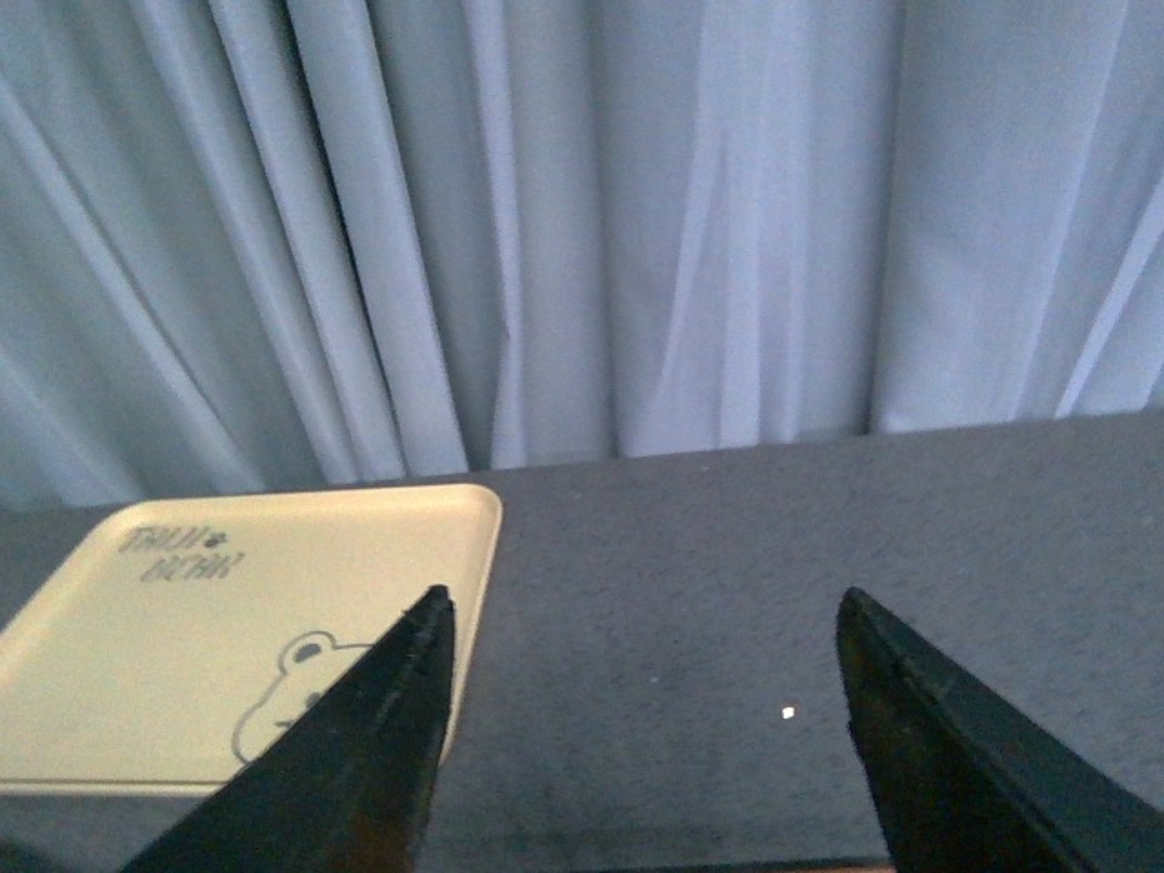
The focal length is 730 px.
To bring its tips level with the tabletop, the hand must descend 24 centimeters.
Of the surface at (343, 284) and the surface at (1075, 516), the surface at (1075, 516) is lower.
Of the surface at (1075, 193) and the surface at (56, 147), the surface at (1075, 193) is lower.
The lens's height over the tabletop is 32 centimeters.
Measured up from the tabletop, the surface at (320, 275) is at 17 centimeters.
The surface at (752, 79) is 25 centimeters above the tabletop.
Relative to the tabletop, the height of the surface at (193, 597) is 0 centimeters.
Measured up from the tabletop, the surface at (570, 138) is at 23 centimeters.
